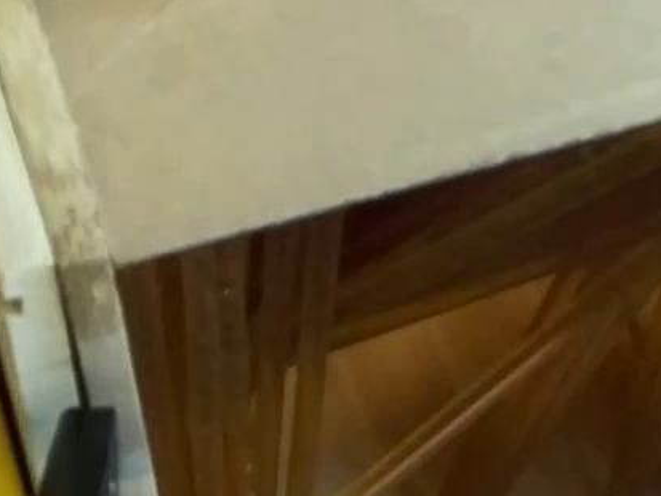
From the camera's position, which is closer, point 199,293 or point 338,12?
point 338,12

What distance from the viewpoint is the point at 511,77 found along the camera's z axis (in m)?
0.165

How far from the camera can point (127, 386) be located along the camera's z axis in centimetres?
15.9

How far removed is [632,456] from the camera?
290mm

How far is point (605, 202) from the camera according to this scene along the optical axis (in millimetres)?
221

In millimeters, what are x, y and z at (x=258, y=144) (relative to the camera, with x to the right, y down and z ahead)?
(-10, -14, 156)

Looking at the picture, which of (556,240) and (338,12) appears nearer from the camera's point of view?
(338,12)

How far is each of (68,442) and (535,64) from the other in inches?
3.21

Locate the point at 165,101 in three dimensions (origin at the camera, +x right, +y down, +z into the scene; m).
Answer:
(-0.022, -0.019, 0.156)

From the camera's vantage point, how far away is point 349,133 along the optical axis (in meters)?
0.158

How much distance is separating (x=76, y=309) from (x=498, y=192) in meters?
0.095

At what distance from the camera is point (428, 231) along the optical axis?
8.65 inches

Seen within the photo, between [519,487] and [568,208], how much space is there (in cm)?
11.2

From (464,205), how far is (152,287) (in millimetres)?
60

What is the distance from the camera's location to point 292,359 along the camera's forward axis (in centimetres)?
22.8

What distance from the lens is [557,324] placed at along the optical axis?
10.02 inches

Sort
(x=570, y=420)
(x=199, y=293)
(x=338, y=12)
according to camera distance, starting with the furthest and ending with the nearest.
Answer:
(x=570, y=420) → (x=199, y=293) → (x=338, y=12)

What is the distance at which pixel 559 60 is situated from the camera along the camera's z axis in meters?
0.168

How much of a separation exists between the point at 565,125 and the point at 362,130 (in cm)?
2.8

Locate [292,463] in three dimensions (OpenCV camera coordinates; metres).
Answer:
(-0.008, 0.045, 0.243)

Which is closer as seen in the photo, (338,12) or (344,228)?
(338,12)

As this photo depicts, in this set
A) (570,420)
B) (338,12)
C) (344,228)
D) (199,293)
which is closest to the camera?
(338,12)

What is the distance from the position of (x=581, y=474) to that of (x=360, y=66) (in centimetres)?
18.0
